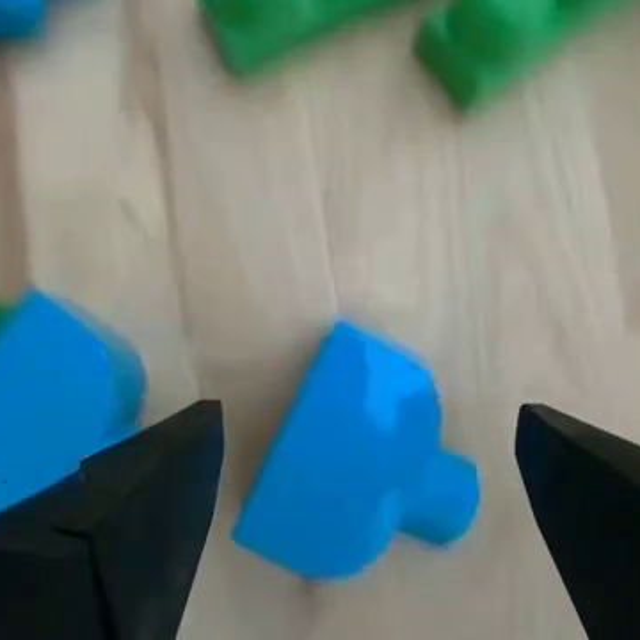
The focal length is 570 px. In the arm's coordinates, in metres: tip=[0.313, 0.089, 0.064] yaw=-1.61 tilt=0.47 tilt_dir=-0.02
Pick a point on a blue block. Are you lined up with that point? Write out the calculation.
Blue block: pixel (361, 480)
Where the gripper would land: (367, 410)
Error right in the picture: about -0.001 m
Error up in the picture: about -0.017 m
Picture right, in the arm's axes = (cos(yaw), sin(yaw)) = (cos(-1.61), sin(-1.61)) = (-0.039, -0.999)
Picture up, in the arm's axes = (-sin(yaw), cos(yaw)) = (0.999, -0.039)
Move = error right * picture right + error up * picture up = -0.001 * (-0.039, -0.999) + (-0.017) * (0.999, -0.039) = (-0.017, 0.002) m
Goal = tip + move = (0.313, 0.089) + (-0.017, 0.002) = (0.296, 0.091) m
Distance to move = sqrt((-0.017)^2 + 0.002^2) = 0.017 m
Lined up (within 0.02 m)? 0.017 < 0.02, so yes
